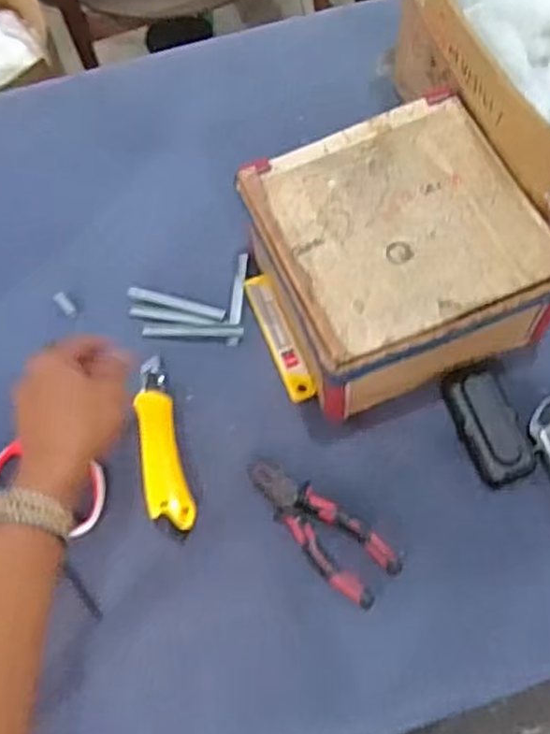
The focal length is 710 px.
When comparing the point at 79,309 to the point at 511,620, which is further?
the point at 79,309

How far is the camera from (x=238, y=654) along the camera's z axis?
598 millimetres

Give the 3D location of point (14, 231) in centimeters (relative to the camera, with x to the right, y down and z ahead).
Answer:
(-29.4, -15.3, 80.2)

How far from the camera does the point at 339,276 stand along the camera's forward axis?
578mm

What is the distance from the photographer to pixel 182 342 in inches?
27.61

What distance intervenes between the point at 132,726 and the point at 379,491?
11.02 inches

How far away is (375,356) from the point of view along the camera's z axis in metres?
0.55

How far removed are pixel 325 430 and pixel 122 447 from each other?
18.7 centimetres

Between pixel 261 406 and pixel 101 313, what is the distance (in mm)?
190

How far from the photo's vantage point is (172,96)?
2.768 feet

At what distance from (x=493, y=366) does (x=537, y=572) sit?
18.2 cm

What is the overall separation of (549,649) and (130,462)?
0.39m

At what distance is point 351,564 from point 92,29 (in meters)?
1.23

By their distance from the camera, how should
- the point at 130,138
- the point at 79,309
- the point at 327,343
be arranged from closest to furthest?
the point at 327,343 < the point at 79,309 < the point at 130,138

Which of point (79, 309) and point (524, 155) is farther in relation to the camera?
point (79, 309)

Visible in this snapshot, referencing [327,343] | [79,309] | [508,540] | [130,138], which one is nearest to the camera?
[327,343]

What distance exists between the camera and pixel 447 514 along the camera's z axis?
617 mm

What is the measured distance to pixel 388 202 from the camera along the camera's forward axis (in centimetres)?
60.2

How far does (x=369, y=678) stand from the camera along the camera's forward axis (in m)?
0.59

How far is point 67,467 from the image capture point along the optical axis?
17.97 inches

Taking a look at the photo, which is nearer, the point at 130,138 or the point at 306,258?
the point at 306,258

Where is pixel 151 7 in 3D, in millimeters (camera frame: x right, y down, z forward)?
(-249, -729, 1414)

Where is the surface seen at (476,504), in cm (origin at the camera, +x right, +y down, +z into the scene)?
(17.5, 11.9, 61.7)
